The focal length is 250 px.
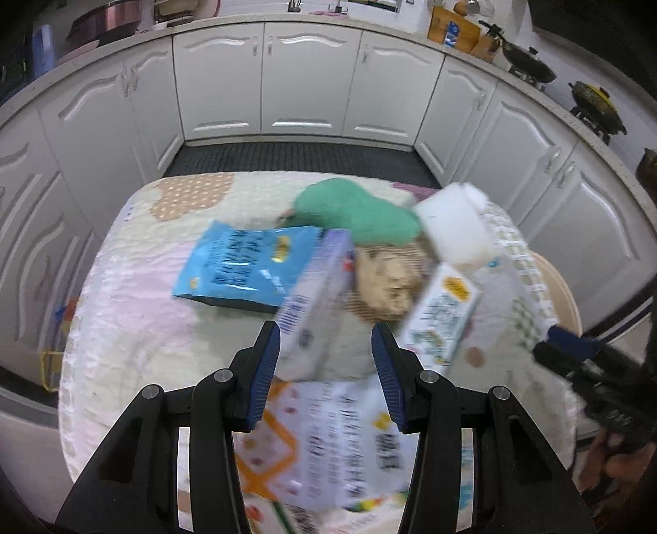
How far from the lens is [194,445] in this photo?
0.048 metres

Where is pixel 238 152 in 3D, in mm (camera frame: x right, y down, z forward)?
(-463, -621, 1195)

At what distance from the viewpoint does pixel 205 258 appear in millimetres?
192

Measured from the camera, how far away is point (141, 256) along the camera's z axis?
0.211 m

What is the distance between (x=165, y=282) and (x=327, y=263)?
15.2cm

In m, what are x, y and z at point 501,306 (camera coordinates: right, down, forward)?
(0.194, 0.042, 0.225)

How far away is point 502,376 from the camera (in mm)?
186

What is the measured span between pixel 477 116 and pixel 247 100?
111.2cm

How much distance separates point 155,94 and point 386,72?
1.110 meters

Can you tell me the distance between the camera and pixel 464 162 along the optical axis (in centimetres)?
96.0

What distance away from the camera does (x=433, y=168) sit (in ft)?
4.017

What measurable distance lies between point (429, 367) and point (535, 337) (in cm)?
18.1

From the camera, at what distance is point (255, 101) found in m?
1.061

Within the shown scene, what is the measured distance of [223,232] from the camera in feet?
0.676

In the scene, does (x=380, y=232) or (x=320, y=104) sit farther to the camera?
(x=320, y=104)

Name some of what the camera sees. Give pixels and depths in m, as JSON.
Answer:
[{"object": "pale box", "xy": [316, 304], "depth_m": 0.162}]

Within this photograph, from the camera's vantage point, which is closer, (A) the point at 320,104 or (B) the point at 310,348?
(B) the point at 310,348
